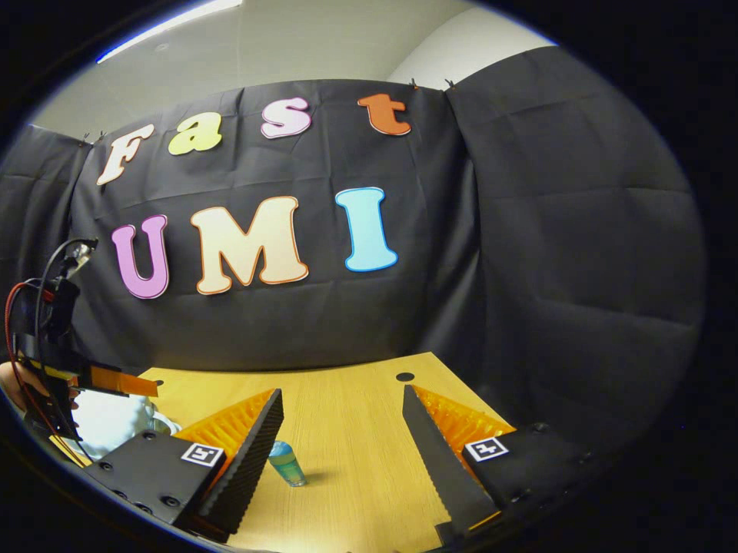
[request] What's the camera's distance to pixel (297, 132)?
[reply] It's roughly 77.4 cm from the lens.
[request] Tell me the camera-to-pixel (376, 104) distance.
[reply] 85.2 cm from the camera.
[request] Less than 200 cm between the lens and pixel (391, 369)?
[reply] yep
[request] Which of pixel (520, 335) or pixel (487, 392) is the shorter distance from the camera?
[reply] It's pixel (520, 335).
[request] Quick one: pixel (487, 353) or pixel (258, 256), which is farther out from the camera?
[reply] Probably pixel (487, 353).
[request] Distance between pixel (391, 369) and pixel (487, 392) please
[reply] They're about 55.0 cm apart.
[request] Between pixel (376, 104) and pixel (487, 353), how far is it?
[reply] Approximately 132.1 cm.
